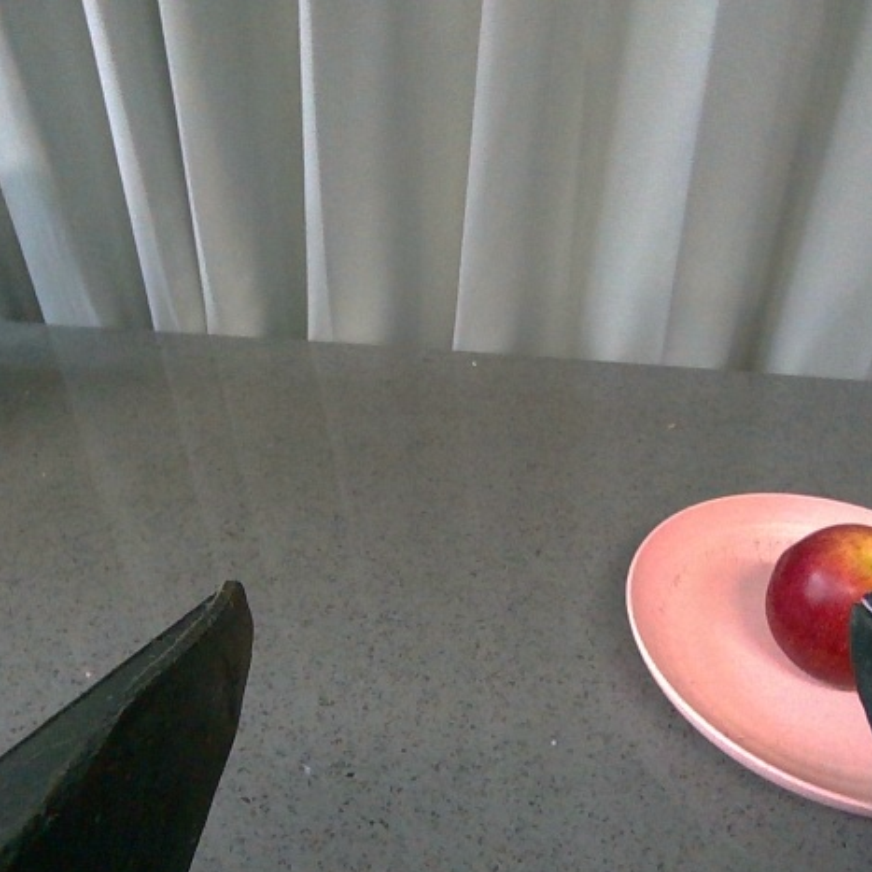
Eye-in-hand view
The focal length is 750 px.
Q1. Does the apple fall inside the left half of the frame?
A1. no

Q2. Splitting the photo down the middle, which half would be wrong to throw away if the part of the plate at x=703, y=566 is needed, right or left?
A2. right

